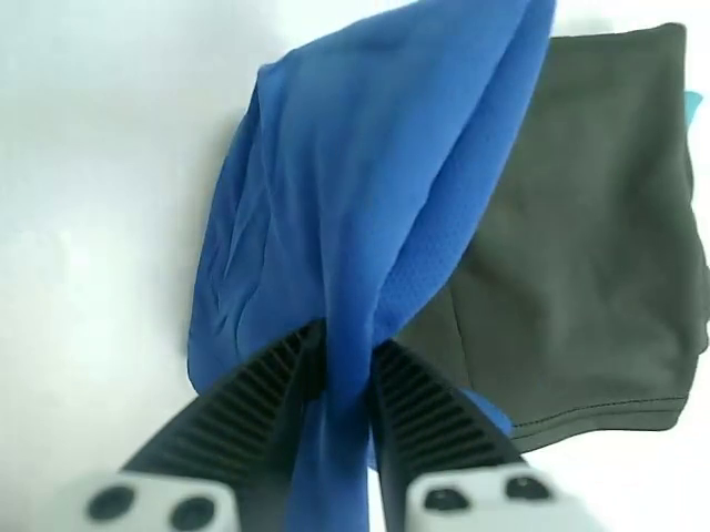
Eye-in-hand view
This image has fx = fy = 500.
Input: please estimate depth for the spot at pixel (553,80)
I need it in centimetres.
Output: Its depth is about 22.2 cm.
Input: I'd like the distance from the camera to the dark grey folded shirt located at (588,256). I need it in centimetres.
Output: The dark grey folded shirt located at (588,256) sits about 23.0 cm away.
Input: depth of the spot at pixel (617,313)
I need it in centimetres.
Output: I'd estimate 23.2 cm.
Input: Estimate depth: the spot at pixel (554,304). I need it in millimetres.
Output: Roughly 221 mm.
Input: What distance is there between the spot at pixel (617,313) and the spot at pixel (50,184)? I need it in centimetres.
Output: ~26.9 cm
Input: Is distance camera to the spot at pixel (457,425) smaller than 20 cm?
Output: Yes.
